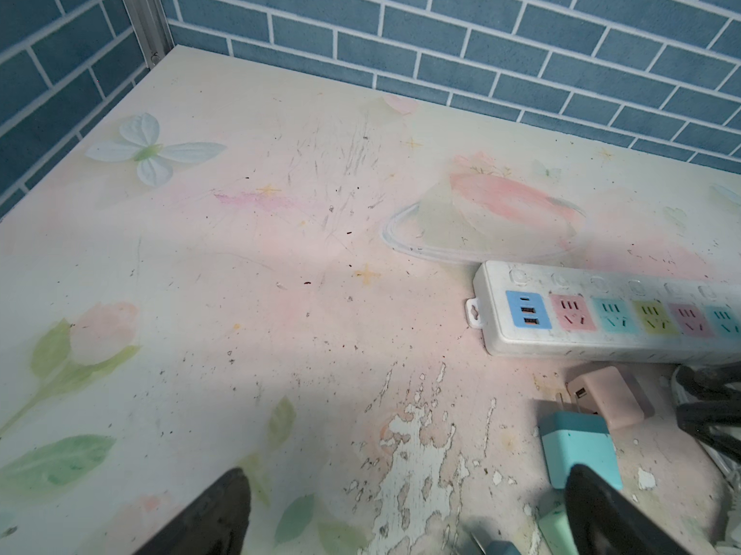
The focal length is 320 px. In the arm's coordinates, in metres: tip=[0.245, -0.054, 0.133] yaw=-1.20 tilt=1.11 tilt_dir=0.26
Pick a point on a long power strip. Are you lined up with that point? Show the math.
Long power strip: pixel (579, 282)
Where the gripper would land if lowered vertically: (360, 507)
Error right in the picture ≈ 0.189 m
Error up in the picture ≈ 0.167 m
Picture right, in the arm's axes = (cos(yaw), sin(yaw)) = (cos(-1.20), sin(-1.20)) = (0.362, -0.932)
Picture up, in the arm's axes = (-sin(yaw), cos(yaw)) = (0.932, 0.362)
Move = error right * picture right + error up * picture up = 0.189 * (0.362, -0.932) + 0.167 * (0.932, 0.362) = (0.224, -0.116) m
New position = tip + move = (0.245, -0.054) + (0.224, -0.116) = (0.469, -0.170) m
Length of the move = sqrt(0.224^2 + (-0.116)^2) = 0.252 m
Lined up (within 0.02 m)? 0.252 >= 0.02, so no
